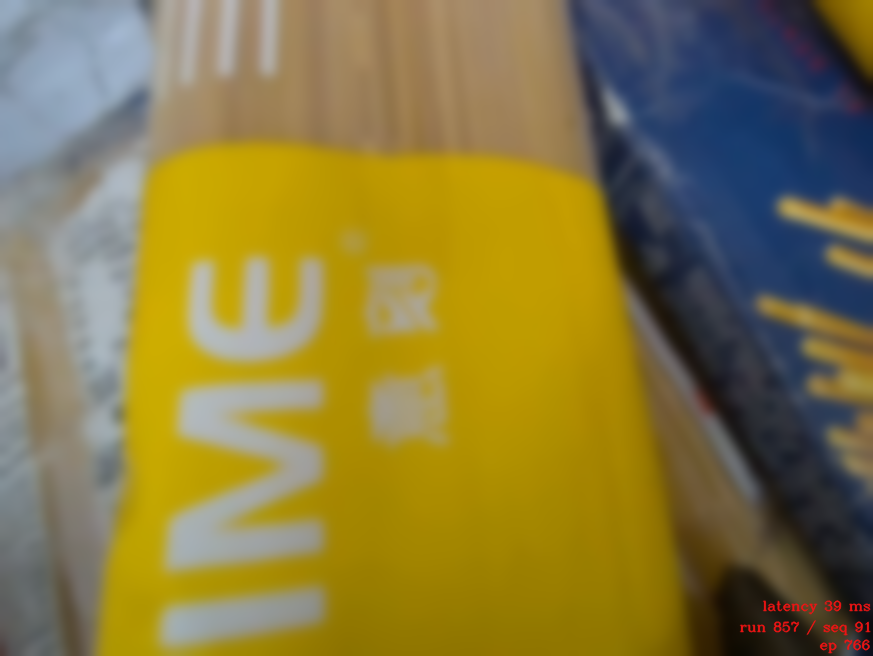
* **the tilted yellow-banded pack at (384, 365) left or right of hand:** left
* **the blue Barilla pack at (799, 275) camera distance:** 0.10 m
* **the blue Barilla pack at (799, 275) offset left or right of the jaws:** 0.05 m right
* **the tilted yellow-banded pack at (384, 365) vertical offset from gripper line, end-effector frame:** 0.05 m up
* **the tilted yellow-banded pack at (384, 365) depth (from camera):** 0.07 m
